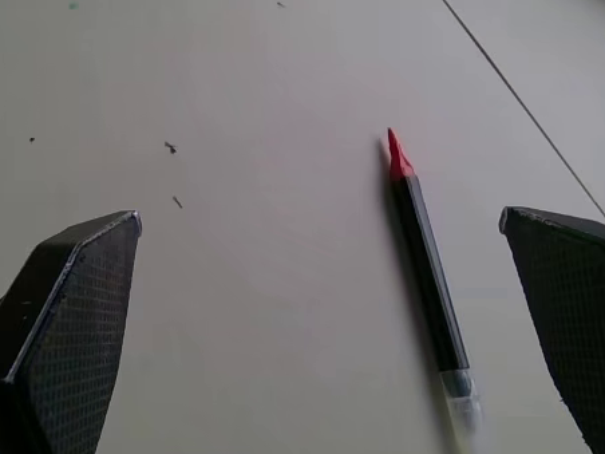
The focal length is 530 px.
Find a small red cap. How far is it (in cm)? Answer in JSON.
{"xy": [400, 168], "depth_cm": 22.1}
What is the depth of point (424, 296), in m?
0.20
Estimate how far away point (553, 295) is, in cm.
8.5
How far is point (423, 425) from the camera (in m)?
0.19
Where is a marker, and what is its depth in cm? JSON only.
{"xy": [447, 346], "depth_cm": 18.8}
